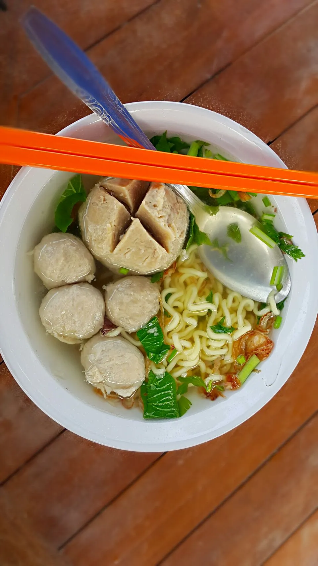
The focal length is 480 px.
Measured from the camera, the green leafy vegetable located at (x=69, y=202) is 9 inches away.
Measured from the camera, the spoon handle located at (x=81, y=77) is 8 inches away.
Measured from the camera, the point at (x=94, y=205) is 9 inches away.
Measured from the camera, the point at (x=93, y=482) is 11 inches away.
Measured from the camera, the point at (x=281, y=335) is 10 inches away.
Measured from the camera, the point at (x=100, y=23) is 10 inches away.
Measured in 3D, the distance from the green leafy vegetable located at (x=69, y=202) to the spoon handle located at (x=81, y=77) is 2 inches.
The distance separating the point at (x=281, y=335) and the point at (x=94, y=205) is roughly 4 inches.
